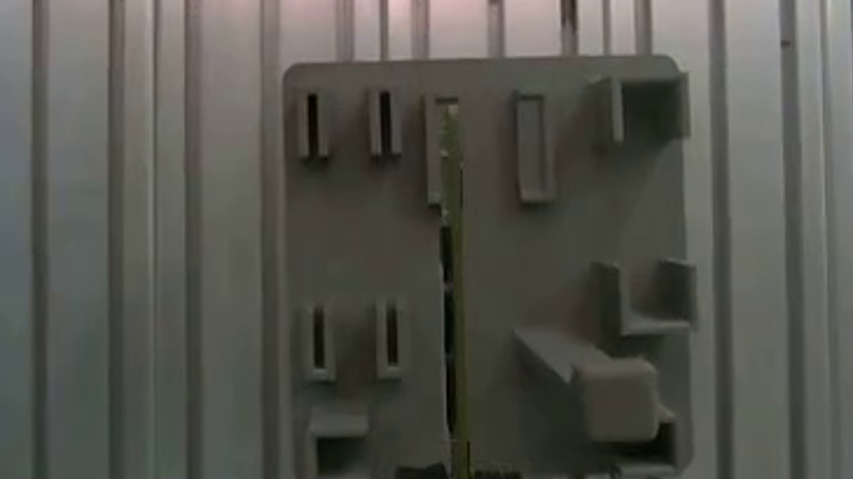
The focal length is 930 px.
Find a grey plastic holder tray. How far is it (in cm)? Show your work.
Position in the image: (580, 316)
Edges: (285, 279), (689, 262)
Size in the image = sqrt((689 - 285)^2 + (279 - 262)^2) = 404 px
Real size ≈ 20.1 cm
Depth = focal length * real size / size in the image = 930 * 20.1 / 404 = 46.3 cm
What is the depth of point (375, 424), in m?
0.472
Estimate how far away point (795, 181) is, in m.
0.491
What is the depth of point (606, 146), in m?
0.477
